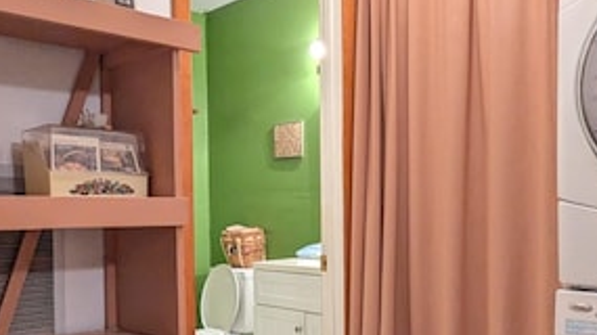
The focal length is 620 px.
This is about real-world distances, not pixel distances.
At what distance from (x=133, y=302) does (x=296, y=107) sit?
2069 mm

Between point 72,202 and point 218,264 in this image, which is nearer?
point 72,202

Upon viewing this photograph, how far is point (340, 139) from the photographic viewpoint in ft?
7.38

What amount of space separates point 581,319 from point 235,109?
9.71 feet

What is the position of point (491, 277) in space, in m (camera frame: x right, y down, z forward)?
(0.59, 0.34, 1.84)

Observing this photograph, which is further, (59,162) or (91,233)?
(91,233)

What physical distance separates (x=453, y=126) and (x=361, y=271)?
59 cm

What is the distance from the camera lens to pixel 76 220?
52.7 inches

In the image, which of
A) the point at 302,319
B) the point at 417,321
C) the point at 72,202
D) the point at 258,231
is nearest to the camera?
the point at 72,202

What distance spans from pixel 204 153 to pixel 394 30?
7.39 feet

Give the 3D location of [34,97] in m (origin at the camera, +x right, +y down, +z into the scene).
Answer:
(-0.67, -0.17, 1.64)

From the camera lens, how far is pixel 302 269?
2722 mm

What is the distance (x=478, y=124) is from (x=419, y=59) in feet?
1.00

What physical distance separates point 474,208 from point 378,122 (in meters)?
0.45

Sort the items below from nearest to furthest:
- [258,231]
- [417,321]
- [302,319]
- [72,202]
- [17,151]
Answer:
[72,202]
[17,151]
[417,321]
[302,319]
[258,231]

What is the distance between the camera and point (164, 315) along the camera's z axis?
5.15ft

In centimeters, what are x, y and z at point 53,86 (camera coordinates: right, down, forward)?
(-63, -20, 167)

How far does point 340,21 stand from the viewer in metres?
2.28

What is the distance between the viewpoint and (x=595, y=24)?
1369 mm

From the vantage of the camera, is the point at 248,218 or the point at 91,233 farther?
the point at 248,218

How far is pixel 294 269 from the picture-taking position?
9.03 feet

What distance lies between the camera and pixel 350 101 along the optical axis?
2.26 metres

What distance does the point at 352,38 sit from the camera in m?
2.28
